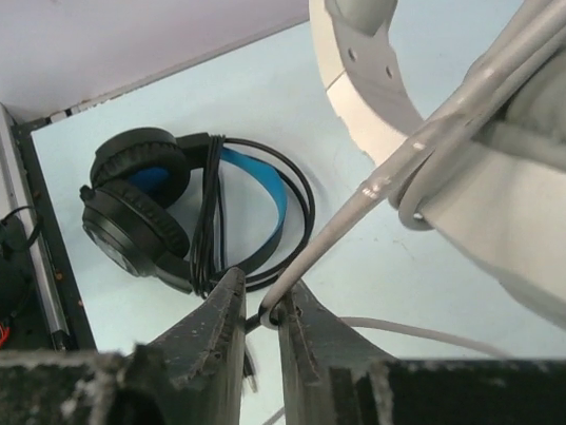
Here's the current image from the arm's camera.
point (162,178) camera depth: 46.4 cm.
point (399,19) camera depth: 66.2 cm.
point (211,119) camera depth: 57.3 cm.
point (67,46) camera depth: 60.3 cm.
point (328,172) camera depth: 51.6 cm.
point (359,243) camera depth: 46.4 cm.
